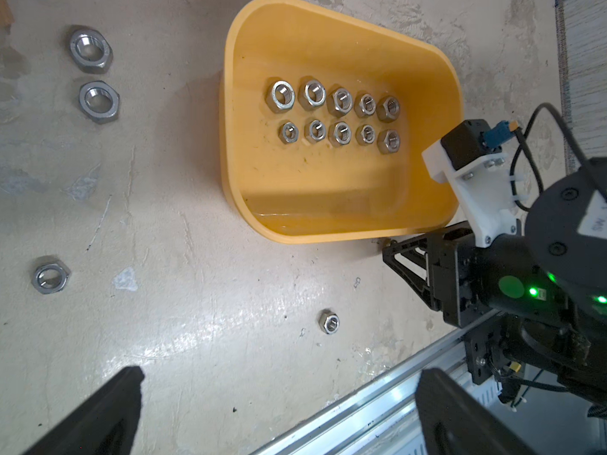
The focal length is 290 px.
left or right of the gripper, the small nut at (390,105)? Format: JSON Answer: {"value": "right"}
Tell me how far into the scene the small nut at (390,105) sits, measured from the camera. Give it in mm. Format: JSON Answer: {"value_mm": 326}
